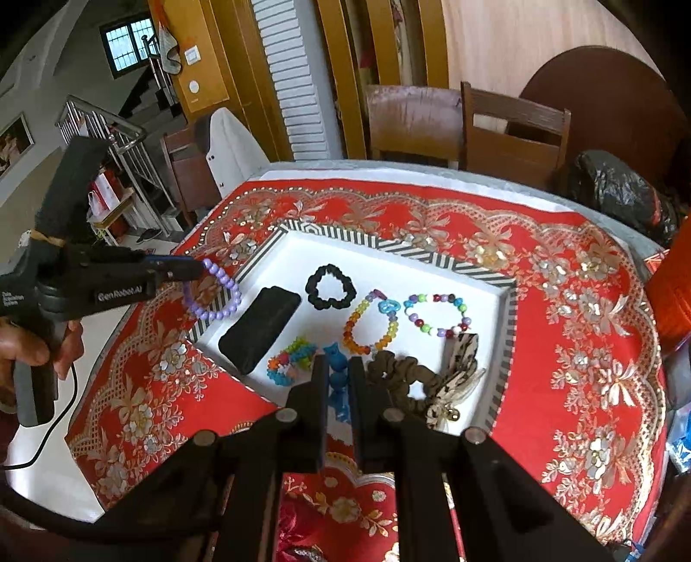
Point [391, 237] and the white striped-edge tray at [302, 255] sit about 13cm from each other.
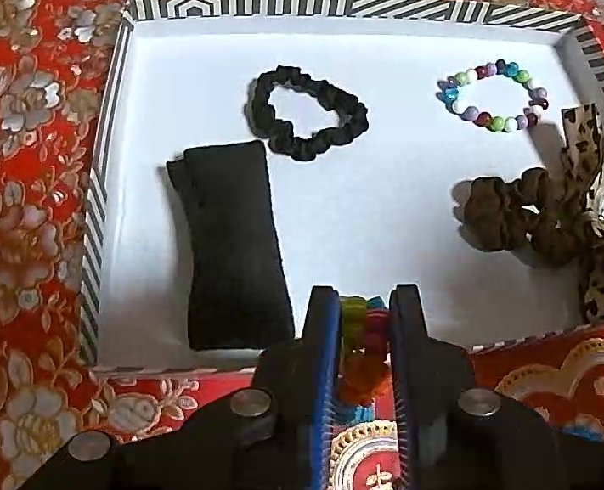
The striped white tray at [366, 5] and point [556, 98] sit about 15cm from each other.
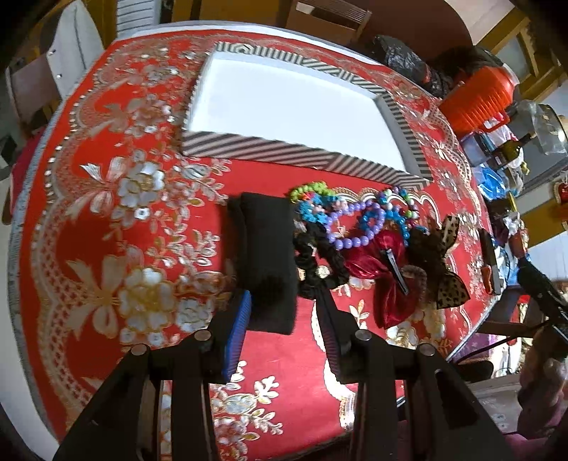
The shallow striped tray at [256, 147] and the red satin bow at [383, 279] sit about 19cm from each other.
